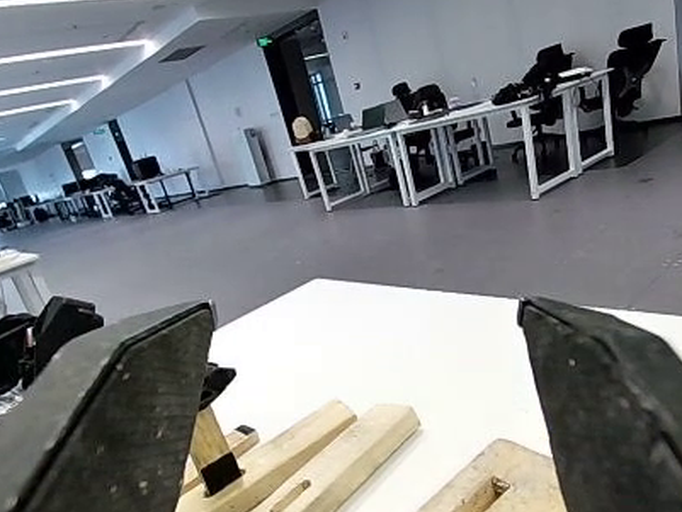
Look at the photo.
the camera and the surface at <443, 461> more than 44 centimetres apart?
no
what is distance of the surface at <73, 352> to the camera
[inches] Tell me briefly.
The surface at <73, 352> appears at a camera distance of 2.9 inches.
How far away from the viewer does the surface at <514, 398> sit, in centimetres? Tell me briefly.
Looking through the camera, the surface at <514, 398> is about 39.5 centimetres away.
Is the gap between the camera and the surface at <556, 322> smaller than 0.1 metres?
yes
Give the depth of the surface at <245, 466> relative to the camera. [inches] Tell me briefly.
The camera is separated from the surface at <245, 466> by 15.3 inches.
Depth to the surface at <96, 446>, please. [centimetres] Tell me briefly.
Relative to the camera, the surface at <96, 446> sits at a depth of 6.7 centimetres.
